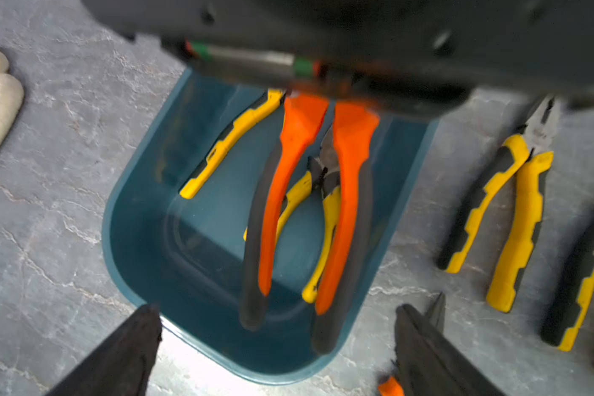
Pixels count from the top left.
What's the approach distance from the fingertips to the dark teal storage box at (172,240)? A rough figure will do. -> 12 cm ahead.
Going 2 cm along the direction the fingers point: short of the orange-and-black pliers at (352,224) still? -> Yes.
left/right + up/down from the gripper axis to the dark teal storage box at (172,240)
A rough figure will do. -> Shift 8 cm left and 7 cm down.
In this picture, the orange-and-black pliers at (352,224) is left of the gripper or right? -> My answer: right.
